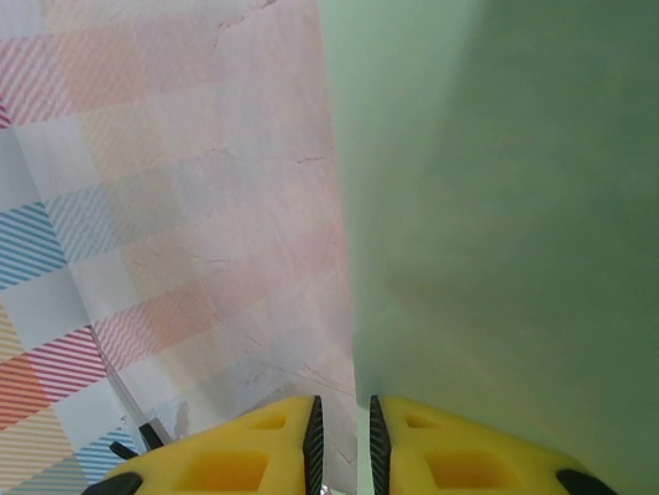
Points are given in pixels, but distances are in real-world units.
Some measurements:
From the spot at (129, 271) to the spot at (463, 302) it is 24 cm.
Of the spot at (445, 236) and the spot at (167, 30), the one sitting further away is the spot at (167, 30).
Straight-line distance, the spot at (388, 21) to the spot at (167, 30): 8 cm.
Seen from the camera, the spot at (521, 387) lies at a depth of 7 cm.
Between the spot at (252, 290) and the spot at (129, 271), the one closer to the camera is the spot at (252, 290).
The distance of the spot at (445, 236) from the spot at (252, 290) is about 8 cm.
